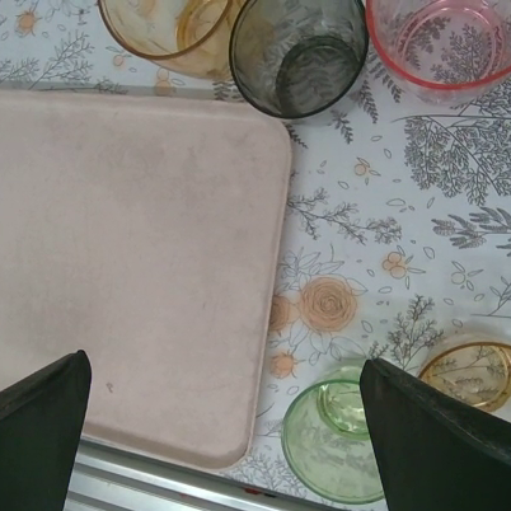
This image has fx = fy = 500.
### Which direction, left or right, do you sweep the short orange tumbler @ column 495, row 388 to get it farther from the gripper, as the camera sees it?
right

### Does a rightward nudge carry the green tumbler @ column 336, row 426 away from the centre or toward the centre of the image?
away from the centre

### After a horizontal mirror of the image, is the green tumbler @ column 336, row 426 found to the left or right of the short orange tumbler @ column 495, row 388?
right

